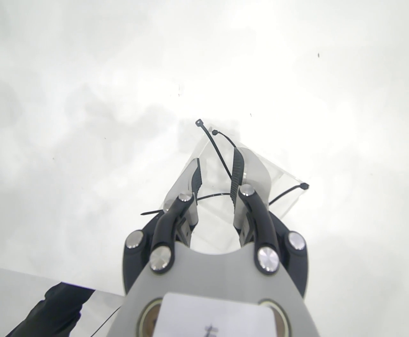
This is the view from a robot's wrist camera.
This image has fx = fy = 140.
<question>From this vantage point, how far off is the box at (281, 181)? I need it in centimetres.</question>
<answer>15.7 centimetres</answer>
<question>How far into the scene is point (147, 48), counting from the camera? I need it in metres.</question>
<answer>0.148 metres</answer>
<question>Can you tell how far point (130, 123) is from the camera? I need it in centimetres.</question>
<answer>16.3 centimetres</answer>
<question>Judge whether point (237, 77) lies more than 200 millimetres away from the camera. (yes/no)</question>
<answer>no</answer>
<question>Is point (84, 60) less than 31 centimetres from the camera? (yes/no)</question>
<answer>yes</answer>
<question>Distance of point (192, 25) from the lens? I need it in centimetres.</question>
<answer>14.0 centimetres</answer>
